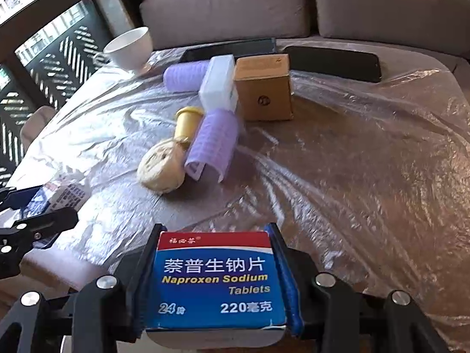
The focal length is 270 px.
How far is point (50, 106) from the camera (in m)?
1.123
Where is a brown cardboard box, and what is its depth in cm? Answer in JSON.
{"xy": [261, 78], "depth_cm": 25.0}
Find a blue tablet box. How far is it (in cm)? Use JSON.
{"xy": [216, 291], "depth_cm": 8.3}
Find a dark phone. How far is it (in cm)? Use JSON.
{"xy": [361, 66], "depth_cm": 30.3}
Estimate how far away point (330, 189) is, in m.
0.217
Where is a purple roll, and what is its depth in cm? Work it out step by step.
Pixel: (213, 146)
Edges: (194, 139), (233, 152)
Size in pixels = sqrt((233 - 194)^2 + (152 - 139)^2) = 41 px
Physical size: about 4.0 cm
Depth = focal length * physical size / size in pixels = 270 * 4.0 / 41 = 26.3 cm
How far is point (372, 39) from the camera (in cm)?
100.5
